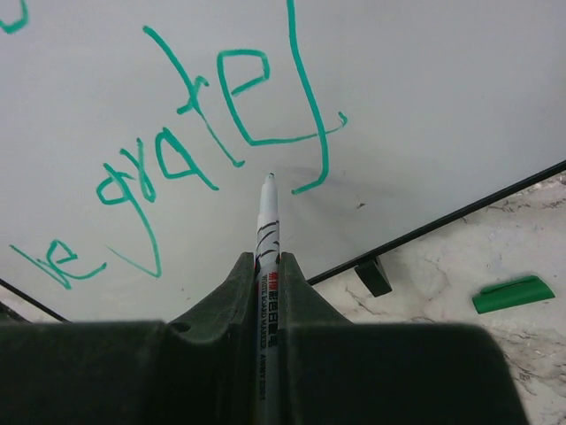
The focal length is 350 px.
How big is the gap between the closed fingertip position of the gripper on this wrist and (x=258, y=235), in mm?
12

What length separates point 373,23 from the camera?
146mm

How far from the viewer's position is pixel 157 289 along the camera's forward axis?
0.867ft

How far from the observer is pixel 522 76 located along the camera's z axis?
15.5 centimetres

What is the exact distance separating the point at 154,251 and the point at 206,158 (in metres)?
0.09

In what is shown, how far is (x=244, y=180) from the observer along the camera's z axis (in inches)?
7.81

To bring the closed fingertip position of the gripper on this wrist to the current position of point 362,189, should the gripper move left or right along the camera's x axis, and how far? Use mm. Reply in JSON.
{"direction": "right", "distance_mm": 50}

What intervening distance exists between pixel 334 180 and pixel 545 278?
0.14m

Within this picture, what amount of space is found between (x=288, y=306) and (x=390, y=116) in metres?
0.12

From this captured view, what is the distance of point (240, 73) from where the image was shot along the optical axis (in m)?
0.16

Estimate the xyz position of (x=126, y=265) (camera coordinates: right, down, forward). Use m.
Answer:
(-0.115, 0.037, 0.250)

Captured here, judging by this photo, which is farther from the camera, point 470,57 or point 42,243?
point 42,243

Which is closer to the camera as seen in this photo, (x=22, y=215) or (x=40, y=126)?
(x=40, y=126)

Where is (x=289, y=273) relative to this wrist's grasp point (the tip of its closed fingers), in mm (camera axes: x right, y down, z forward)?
(7, 0, -34)

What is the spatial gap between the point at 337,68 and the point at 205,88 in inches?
2.50

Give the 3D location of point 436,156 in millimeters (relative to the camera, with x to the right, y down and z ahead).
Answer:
(79, -31, 182)

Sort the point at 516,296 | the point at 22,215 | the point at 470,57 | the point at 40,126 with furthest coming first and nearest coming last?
the point at 22,215, the point at 516,296, the point at 40,126, the point at 470,57

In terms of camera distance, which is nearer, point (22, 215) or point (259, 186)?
point (259, 186)

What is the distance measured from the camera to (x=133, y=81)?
16.7 cm

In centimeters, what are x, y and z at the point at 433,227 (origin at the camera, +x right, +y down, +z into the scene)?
(9.0, 0.8, 21.0)

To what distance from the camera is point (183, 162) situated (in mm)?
194

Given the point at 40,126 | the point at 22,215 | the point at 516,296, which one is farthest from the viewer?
the point at 22,215

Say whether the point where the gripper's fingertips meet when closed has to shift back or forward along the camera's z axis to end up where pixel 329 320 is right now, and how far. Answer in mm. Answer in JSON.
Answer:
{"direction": "back", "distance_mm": 71}

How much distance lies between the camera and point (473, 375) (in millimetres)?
32

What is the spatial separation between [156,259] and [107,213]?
46 millimetres

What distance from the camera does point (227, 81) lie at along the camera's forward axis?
0.17 m

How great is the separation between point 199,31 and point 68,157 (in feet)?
0.35
